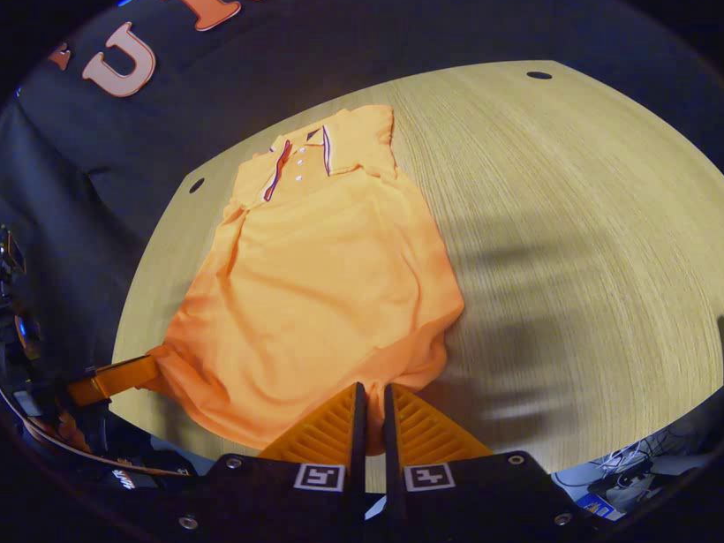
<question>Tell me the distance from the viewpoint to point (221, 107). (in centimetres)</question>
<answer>The depth is 53 centimetres.</answer>
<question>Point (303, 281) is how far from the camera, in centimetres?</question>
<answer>Somewhere near 25 centimetres.</answer>
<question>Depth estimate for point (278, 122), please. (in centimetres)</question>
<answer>Roughly 60 centimetres from the viewpoint.</answer>
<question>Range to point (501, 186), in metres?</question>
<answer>I'd estimate 0.23 metres.</answer>
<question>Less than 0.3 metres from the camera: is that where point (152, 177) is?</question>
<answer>no</answer>
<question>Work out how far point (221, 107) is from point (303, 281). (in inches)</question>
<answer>About 25 inches, straight-line.</answer>
